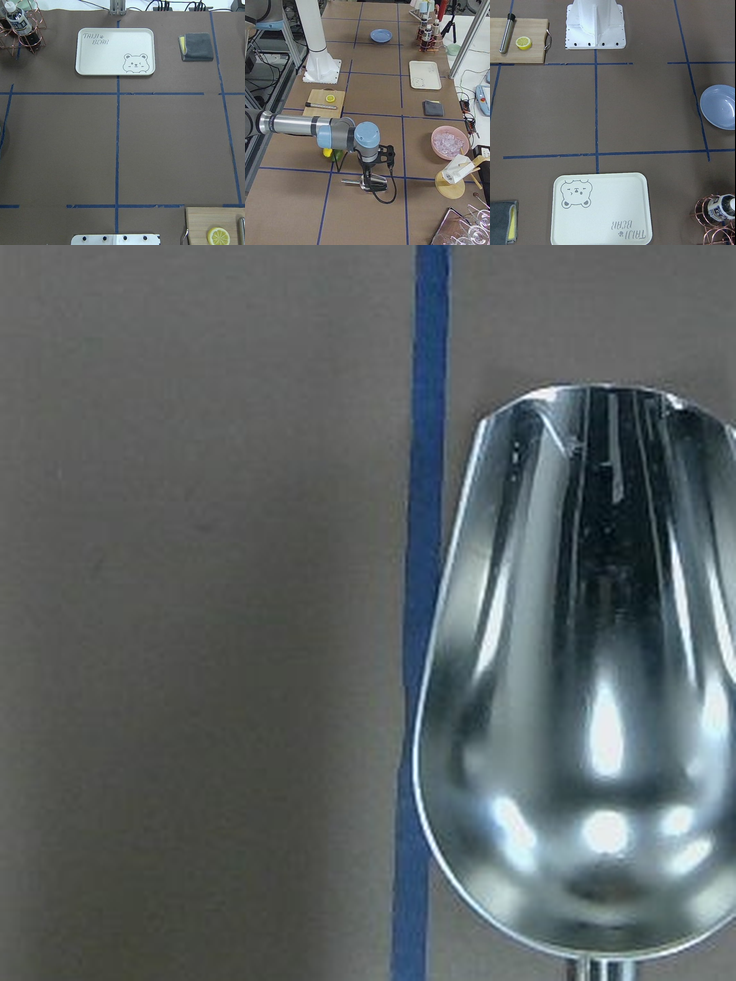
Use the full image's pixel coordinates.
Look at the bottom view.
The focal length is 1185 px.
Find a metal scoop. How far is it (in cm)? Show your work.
Pixel: (603, 705)
Edge pixels: (567, 961), (672, 394)
Size in the image = sqrt((672 - 567)**2 + (961 - 394)**2) = 577 px
True size ~ 15.7 cm
Depth = focal length * true size / size in the image = 1185 * 15.7 / 577 = 32.2 cm
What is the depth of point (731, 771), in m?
0.32
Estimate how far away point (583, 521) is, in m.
0.33
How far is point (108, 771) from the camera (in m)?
0.34
